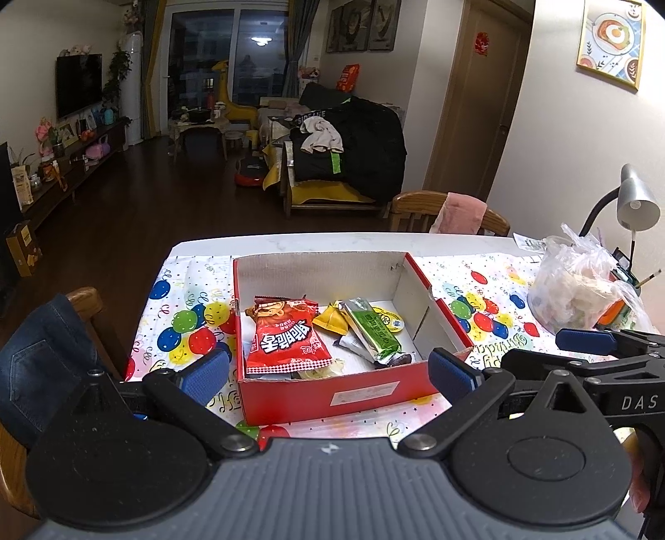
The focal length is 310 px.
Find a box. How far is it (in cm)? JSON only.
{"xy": [333, 397], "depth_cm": 33.0}
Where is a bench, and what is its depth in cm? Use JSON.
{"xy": [478, 291], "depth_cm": 62.9}
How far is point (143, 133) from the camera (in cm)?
367.1
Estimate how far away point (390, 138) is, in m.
2.00
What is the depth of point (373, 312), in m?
0.48
